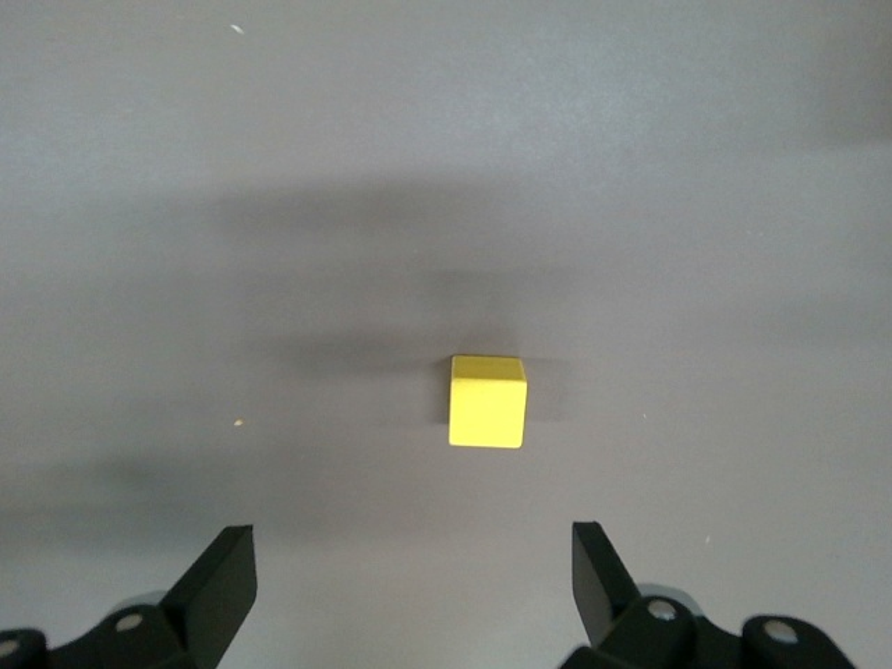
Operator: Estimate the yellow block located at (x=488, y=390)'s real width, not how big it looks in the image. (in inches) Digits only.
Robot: 2
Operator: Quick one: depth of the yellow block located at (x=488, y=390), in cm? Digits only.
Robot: 36
